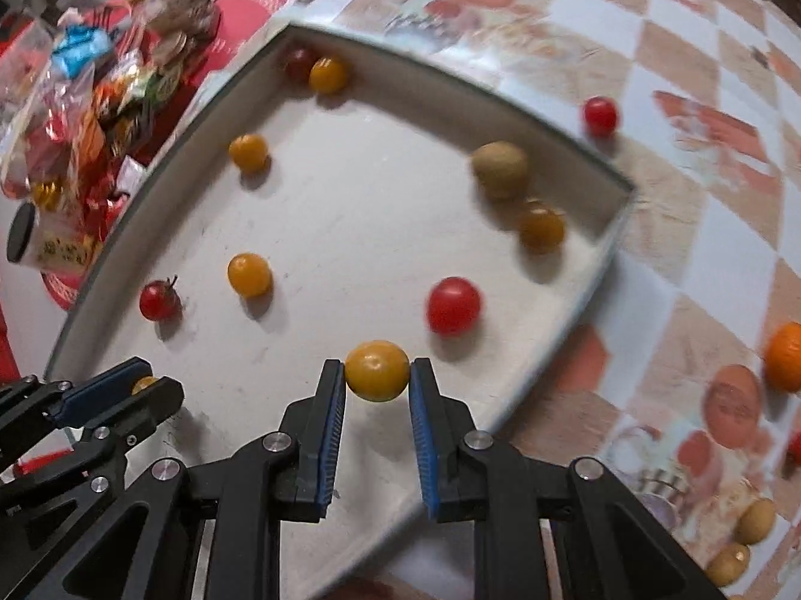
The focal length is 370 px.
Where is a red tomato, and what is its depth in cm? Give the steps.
Position in the image: (455, 298)
Edges: (453, 277), (453, 335)
Apparent size = 335 - 277 = 58 px
Actual size: about 2.2 cm
Distance = focal length * actual size / apparent size = 370 * 2.2 / 58 = 14.0 cm
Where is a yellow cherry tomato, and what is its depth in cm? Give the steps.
Position in the image: (378, 366)
Edges: (344, 371), (409, 371)
Apparent size = 409 - 344 = 65 px
Actual size: about 2.1 cm
Distance = focal length * actual size / apparent size = 370 * 2.1 / 65 = 12.0 cm
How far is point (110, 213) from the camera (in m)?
0.436
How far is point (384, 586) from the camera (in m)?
0.135
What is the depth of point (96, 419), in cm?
11.1
